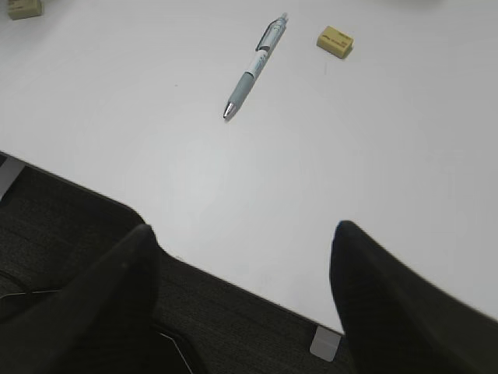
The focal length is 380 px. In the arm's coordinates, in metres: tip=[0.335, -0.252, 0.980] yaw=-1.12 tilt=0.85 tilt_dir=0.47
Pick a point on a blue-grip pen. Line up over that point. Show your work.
Blue-grip pen: pixel (254, 69)
Going straight down, the gripper lands at: (249, 332)
Offset right in the picture ≈ 0.009 m
Offset up in the picture ≈ 0.225 m
Picture right, in the arm's axes = (cos(yaw), sin(yaw)) = (cos(-1.12), sin(-1.12)) = (0.436, -0.900)
Picture up, in the arm's axes = (-sin(yaw), cos(yaw)) = (0.900, 0.436)
Move = offset right × picture right + offset up × picture up = 0.009 × (0.436, -0.900) + 0.225 × (0.900, 0.436) = (0.206, 0.090) m
Target = tip + move = (0.335, -0.252) + (0.206, 0.090) = (0.541, -0.162) m
Distance to move = √(0.206² + 0.090²) = 0.225 m
Lined up before the move (within 0.02 m)? 0.225 ≥ 0.02, so no
